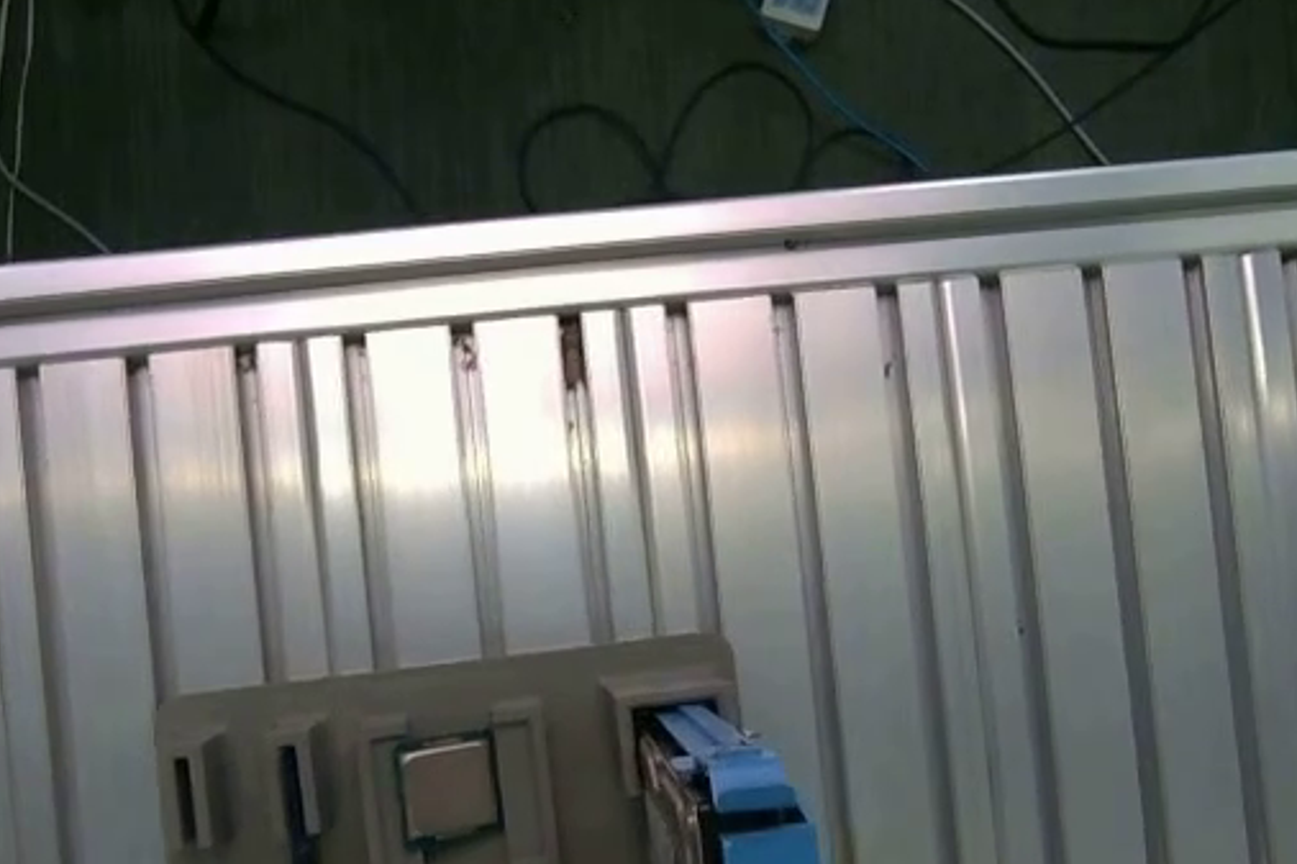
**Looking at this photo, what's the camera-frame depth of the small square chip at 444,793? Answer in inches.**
13.9 inches

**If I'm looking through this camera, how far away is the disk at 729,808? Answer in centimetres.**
21.2 centimetres

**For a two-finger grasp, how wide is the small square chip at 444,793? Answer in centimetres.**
3.1 centimetres

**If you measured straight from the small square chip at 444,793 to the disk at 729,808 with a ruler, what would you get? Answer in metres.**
0.164 metres

